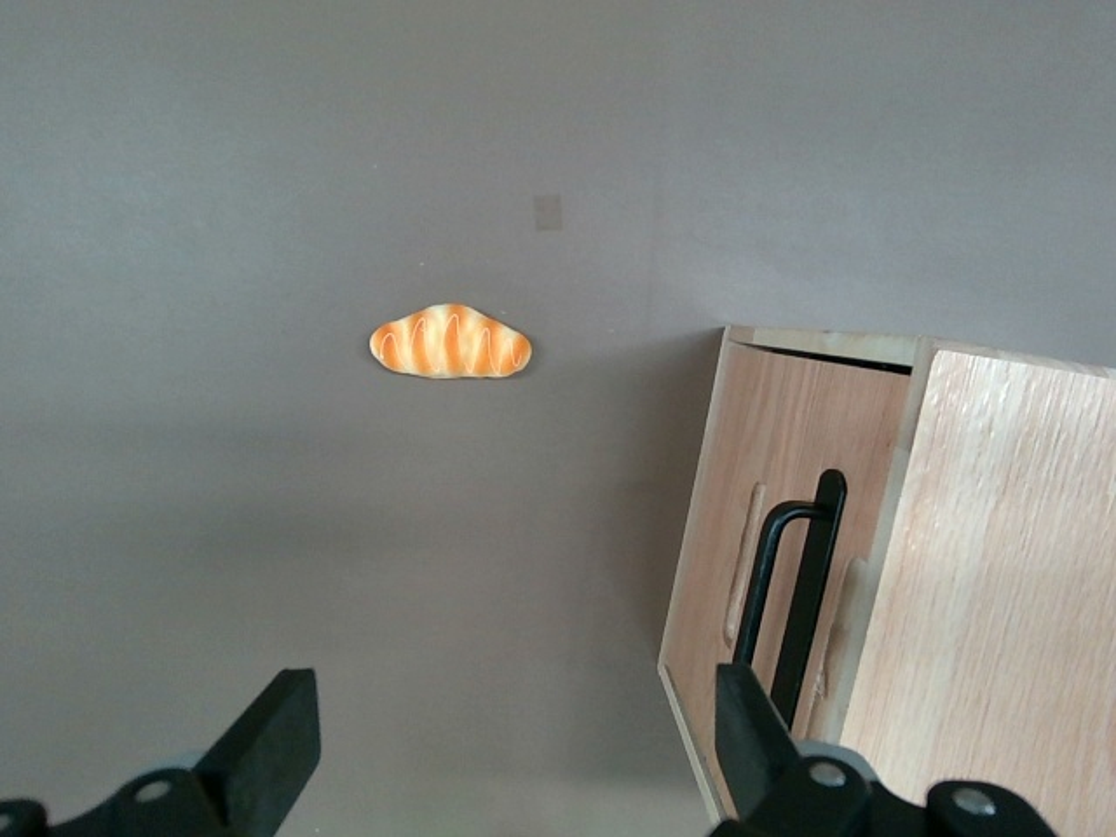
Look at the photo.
Prompt: Look at the striped bread roll at x=452, y=340: is the top drawer at x=768, y=471 to its left or its right in the photo?
Response: Right.

Prompt: The spot occupied by the striped bread roll at x=452, y=340 is where the long black bar handle at x=799, y=585 needs to end up; what move in the camera's left/right, up/down and forward/back directions gets it there? Report lengths in cm.
Response: 22.8 centimetres left / 16.3 centimetres up / 17.9 centimetres forward.

Prompt: Which way, up or down in the image, would the striped bread roll at x=452, y=340 have to slide to end up at the top drawer at x=768, y=471?
Response: Down.

Prompt: Is the striped bread roll at x=452, y=340 over 12 centimetres wide? (yes/no)
Response: No.

